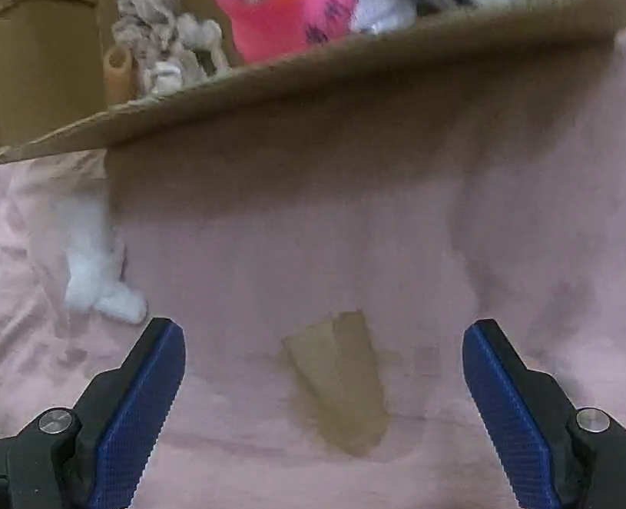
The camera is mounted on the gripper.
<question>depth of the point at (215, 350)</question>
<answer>20.3 centimetres</answer>
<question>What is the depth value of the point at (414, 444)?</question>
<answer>14.9 centimetres</answer>
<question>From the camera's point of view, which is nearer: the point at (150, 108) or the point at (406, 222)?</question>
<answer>The point at (150, 108)</answer>
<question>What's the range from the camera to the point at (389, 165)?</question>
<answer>17.4 centimetres</answer>
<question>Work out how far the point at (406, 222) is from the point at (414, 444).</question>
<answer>7.9 centimetres</answer>
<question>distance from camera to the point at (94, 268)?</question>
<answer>21.9 centimetres</answer>
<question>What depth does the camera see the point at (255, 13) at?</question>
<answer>11.9 centimetres</answer>
